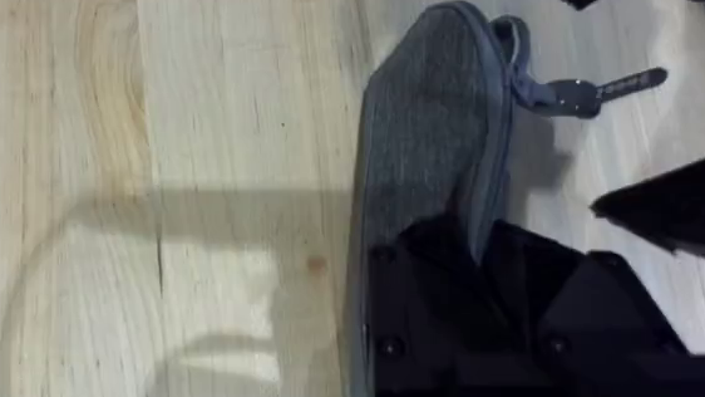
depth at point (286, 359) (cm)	25.4
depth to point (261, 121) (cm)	26.9
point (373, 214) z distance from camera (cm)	21.5
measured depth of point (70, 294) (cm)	24.0
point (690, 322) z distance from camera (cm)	29.9
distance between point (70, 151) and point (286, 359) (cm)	16.4
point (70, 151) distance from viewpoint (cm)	24.9
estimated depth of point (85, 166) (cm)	25.0
